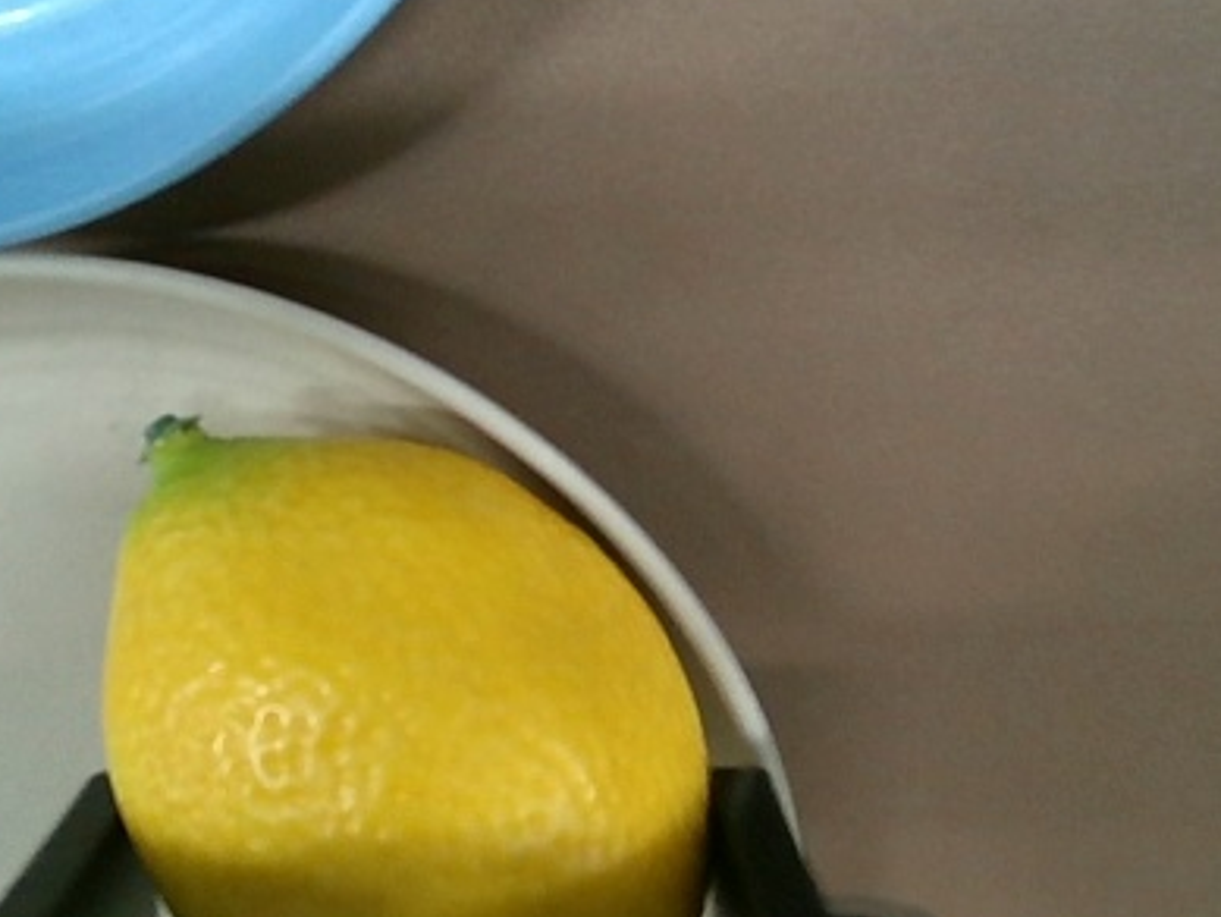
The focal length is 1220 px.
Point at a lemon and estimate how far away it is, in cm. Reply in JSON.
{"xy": [403, 723], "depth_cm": 12.0}
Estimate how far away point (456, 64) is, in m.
0.15
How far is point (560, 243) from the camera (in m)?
0.16
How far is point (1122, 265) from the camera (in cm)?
14.8
